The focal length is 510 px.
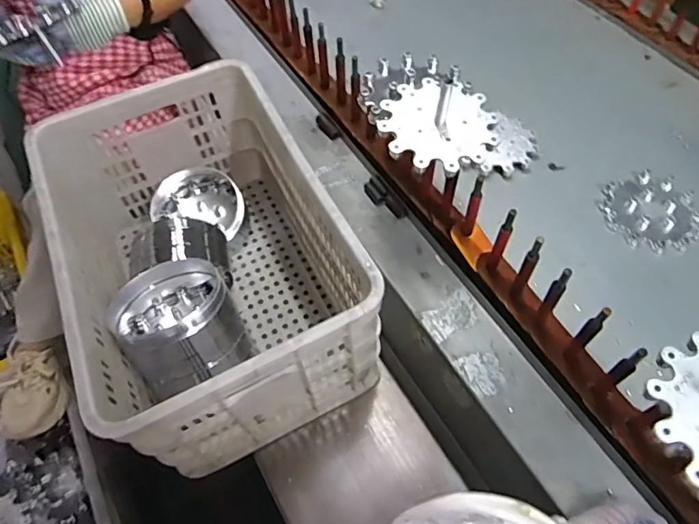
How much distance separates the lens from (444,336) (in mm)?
681

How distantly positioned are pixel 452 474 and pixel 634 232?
44.9cm

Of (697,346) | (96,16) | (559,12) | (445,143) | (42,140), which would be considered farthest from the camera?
(559,12)

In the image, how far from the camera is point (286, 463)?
0.77 meters

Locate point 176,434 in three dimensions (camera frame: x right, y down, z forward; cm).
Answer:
(-20.4, 20.4, 61.6)

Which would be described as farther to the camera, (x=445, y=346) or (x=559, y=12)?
(x=559, y=12)

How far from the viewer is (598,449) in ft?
1.96

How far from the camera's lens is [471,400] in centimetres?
66.1

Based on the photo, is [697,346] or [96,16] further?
[96,16]

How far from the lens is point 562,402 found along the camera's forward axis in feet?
2.06

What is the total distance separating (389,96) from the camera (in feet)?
2.19

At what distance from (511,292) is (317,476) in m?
0.39

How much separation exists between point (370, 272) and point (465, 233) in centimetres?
19.7

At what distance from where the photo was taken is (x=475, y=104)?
0.64 m

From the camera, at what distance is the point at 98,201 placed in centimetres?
91.4

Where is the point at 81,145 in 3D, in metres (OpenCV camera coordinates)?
(-0.450, -0.197, 0.867)

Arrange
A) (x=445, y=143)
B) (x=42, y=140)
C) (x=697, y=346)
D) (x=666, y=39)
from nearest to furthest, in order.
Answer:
(x=697, y=346), (x=445, y=143), (x=42, y=140), (x=666, y=39)

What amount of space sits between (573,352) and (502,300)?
0.11 metres

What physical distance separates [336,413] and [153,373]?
28.6 cm

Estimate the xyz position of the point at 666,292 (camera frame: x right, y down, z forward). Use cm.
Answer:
(45.0, 4.3, 71.1)

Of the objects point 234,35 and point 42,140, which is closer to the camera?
point 42,140

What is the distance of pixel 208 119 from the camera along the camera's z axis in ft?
3.00

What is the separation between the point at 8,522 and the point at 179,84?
90.3 centimetres
